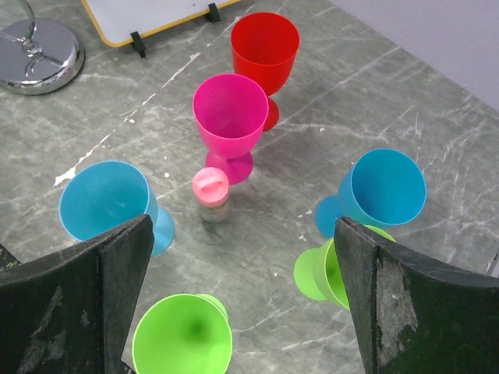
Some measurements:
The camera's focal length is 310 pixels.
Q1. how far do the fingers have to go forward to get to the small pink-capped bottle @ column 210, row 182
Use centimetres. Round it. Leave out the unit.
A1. 13

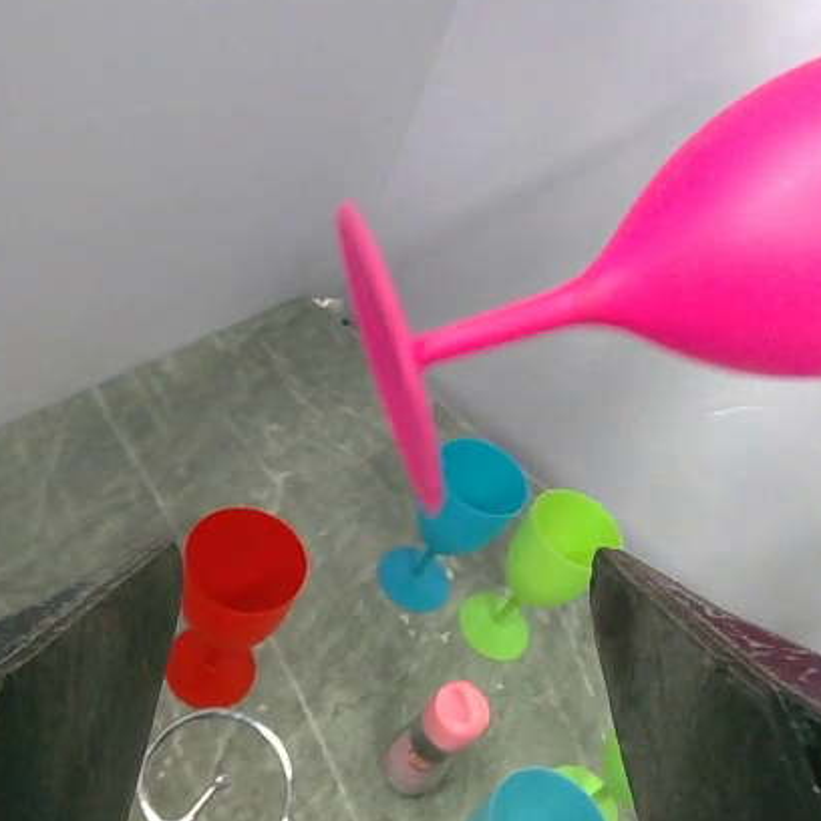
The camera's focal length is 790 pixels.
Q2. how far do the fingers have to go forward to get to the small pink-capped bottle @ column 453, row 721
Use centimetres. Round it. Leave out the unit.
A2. 13

